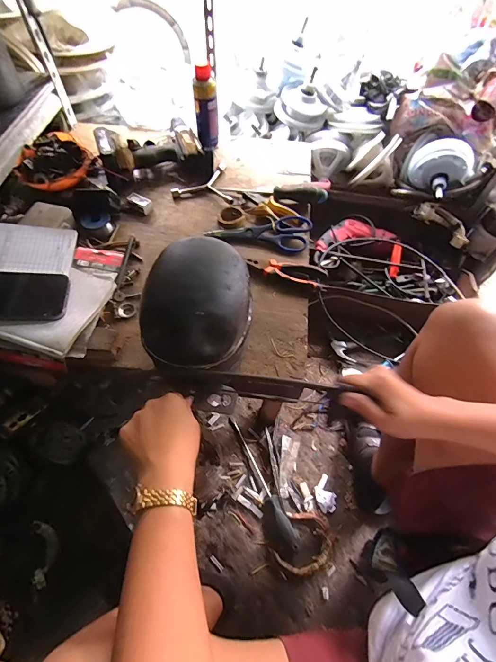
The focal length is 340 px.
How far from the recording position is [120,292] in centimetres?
59.9

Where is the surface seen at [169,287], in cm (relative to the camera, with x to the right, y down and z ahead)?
(-9.3, -5.1, 39.9)

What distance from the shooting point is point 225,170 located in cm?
78.2

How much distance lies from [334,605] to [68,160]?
101.7cm

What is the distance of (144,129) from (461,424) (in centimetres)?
93.0

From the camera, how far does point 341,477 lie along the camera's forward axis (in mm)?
763

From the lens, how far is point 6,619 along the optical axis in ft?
1.892

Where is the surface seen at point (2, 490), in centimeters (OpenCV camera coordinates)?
(-46.3, 30.1, 63.6)

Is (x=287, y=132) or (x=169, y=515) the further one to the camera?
(x=287, y=132)

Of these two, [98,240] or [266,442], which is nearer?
[98,240]

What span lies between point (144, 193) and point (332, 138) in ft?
1.766

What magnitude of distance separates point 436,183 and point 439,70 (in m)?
0.271

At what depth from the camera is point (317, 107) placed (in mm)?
935

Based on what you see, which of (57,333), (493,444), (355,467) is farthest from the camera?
(355,467)

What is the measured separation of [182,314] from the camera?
0.388 metres

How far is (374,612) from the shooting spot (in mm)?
373

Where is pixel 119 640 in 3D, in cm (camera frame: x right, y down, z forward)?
(-9.2, 22.2, 24.2)

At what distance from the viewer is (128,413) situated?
0.831m

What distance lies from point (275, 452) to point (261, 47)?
42.69 inches

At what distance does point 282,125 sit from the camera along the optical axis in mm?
949

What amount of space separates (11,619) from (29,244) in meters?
0.644

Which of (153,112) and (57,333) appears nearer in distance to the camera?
(57,333)

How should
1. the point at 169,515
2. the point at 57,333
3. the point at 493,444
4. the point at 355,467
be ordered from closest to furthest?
the point at 169,515
the point at 493,444
the point at 57,333
the point at 355,467
